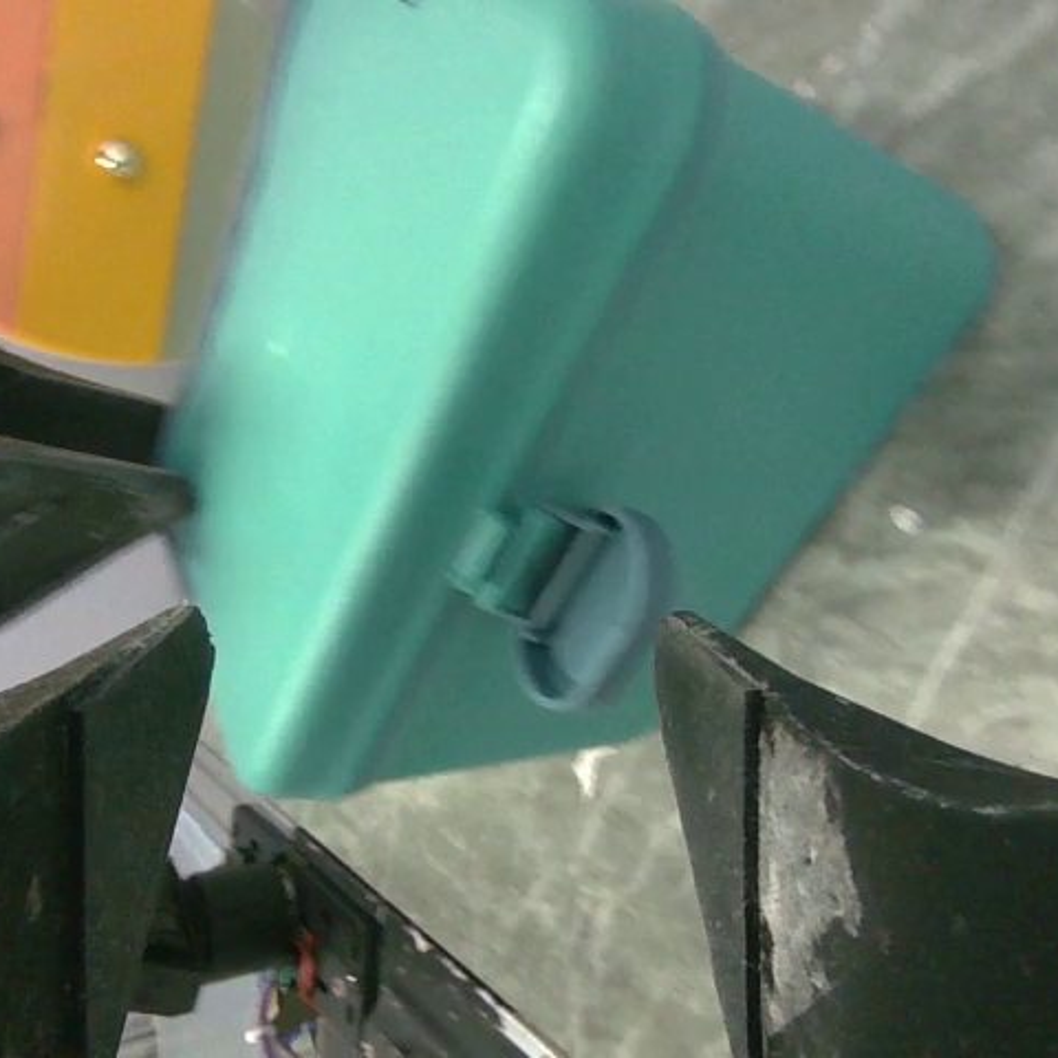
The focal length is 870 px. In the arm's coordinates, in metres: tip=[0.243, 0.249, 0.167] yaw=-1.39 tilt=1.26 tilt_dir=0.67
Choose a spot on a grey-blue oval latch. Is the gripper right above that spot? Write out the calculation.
Grey-blue oval latch: at (583, 578)
Going straight down, the gripper lands at: (931, 622)
Gap right in the picture ≈ -0.021 m
Gap up in the picture ≈ 0.010 m
Picture right, in the arm's axes = (cos(yaw), sin(yaw)) = (cos(-1.39), sin(-1.39)) = (0.180, -0.984)
Picture up, in the arm's axes = (-sin(yaw), cos(yaw)) = (0.984, 0.180)
Move = gap right * picture right + gap up * picture up = -0.021 * (0.180, -0.984) + 0.010 * (0.984, 0.180) = (0.006, 0.022) m
New position = tip + move = (0.243, 0.249) + (0.006, 0.022) = (0.249, 0.271) m
Distance to move = sqrt(0.006^2 + 0.022^2) = 0.023 m
Lined up (within 0.02 m)? 0.023 >= 0.02, so no
